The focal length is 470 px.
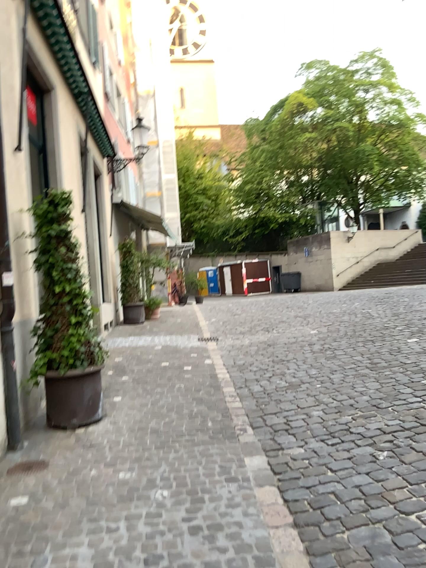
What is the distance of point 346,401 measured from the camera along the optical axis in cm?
442

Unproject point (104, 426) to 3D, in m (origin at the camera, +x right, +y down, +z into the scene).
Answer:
(-0.97, 1.27, 4.16)

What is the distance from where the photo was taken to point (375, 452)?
128 inches

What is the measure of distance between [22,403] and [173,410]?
4.55 feet

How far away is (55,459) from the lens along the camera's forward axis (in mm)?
3516

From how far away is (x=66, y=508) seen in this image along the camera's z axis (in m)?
2.80

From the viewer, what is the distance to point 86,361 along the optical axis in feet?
14.2

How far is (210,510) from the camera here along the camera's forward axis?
270 cm

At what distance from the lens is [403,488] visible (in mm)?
2750

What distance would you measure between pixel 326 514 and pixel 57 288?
294 centimetres

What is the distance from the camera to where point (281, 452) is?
3439 millimetres

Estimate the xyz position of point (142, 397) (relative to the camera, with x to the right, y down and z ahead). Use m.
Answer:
(-0.75, 1.20, 4.94)

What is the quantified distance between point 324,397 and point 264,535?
7.62 feet

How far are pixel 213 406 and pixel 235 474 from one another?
1.48m

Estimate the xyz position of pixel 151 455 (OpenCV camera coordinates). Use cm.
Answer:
(-47, 128, 351)

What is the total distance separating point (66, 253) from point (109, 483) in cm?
218

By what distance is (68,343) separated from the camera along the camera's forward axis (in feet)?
13.9
